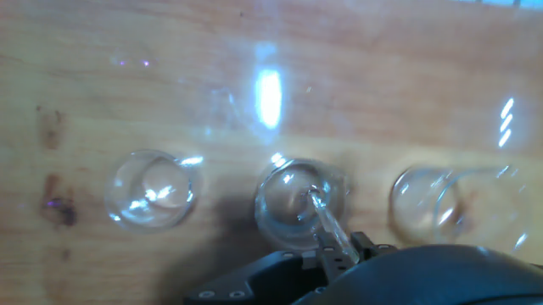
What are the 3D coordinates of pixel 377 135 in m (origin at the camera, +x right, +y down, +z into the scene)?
(0.113, -0.020, 0.433)

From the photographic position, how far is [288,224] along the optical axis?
16.47 inches

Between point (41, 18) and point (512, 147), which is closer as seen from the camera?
point (41, 18)

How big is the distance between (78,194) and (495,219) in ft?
1.536

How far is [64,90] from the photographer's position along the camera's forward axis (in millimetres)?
409

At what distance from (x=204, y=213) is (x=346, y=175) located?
6.46 inches

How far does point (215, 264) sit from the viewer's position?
16.70 inches

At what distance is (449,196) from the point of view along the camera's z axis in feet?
1.445

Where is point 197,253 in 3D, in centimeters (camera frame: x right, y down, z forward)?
(-8.8, 11.0, 42.3)

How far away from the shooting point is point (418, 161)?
43.7cm

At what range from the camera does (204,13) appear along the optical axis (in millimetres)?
415

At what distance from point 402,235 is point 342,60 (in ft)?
0.686

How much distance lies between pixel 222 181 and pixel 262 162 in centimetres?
4.9

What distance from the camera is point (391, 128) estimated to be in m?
0.433

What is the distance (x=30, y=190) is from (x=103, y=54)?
0.164 meters

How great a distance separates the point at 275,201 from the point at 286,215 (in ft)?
0.066

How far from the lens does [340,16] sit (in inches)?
16.67

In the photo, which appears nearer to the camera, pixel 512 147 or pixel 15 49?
pixel 15 49

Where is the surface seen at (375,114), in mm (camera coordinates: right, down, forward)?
(111, -44, 431)

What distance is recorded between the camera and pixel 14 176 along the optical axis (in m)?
0.408

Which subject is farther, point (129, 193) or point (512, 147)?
point (512, 147)
